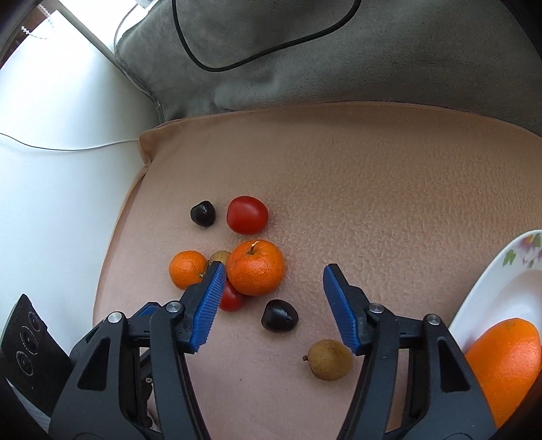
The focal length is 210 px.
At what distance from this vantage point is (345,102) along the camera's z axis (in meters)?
0.170

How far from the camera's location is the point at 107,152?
25.0cm

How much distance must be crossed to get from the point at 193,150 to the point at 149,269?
169mm

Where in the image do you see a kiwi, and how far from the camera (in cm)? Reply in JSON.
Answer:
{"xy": [328, 359], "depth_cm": 9.3}

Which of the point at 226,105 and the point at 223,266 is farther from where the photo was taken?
the point at 226,105

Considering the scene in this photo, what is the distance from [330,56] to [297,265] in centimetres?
16.6

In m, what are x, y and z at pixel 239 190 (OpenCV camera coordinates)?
(-0.032, -0.023, 0.201)

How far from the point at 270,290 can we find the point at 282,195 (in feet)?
0.263

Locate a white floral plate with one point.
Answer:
(501,281)

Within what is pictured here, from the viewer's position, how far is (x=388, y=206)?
0.441 ft

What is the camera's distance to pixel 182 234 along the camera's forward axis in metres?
0.214

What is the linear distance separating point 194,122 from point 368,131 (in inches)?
9.14

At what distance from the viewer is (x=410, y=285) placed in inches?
4.27

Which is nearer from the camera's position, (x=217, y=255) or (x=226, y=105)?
(x=217, y=255)

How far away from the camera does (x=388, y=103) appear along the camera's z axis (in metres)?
0.149

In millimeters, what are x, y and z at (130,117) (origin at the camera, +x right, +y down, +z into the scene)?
(-241, -164, 268)

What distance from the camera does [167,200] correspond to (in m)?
0.251

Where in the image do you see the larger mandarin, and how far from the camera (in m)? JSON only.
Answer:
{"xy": [255, 267], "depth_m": 0.131}

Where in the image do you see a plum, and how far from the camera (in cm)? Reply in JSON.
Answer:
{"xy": [279, 315], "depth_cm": 12.4}

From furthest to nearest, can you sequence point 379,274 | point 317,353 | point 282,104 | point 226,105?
point 226,105
point 282,104
point 379,274
point 317,353

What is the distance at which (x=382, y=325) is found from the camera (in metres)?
0.061
